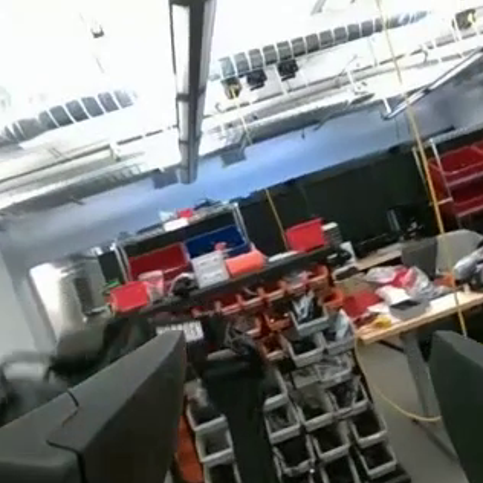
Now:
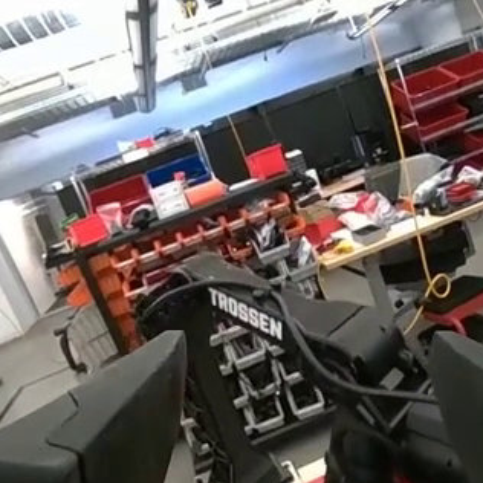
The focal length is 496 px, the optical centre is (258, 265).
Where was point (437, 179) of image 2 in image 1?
[476, 256]
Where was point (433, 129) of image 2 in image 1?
[468, 205]
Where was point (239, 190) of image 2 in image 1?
[278, 261]
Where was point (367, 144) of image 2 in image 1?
[402, 218]
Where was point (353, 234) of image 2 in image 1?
[391, 308]
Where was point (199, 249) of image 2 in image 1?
[236, 319]
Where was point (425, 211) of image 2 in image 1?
[465, 287]
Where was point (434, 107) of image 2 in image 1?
[469, 185]
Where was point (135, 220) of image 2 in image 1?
[176, 288]
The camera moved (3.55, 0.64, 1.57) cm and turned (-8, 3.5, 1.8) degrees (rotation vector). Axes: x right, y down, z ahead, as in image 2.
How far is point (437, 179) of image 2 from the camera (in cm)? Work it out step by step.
In image 1: (476, 256)
Lens distortion: small
Without the rotation = (476, 256) rotated by (8, -3.5, -1.8) degrees = (442, 181)
Parallax in x = 442 - 437 = 5 px, too small to triangulate
Depth by eye ≈ 256.9 cm
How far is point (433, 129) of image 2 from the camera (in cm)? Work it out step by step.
In image 1: (468, 205)
Lens distortion: small
Without the rotation = (468, 205) rotated by (8, -3.5, -1.8) degrees = (435, 129)
Parallax in x = 435 - 433 = 2 px, too small to triangulate
Depth by eye ≈ 451.8 cm
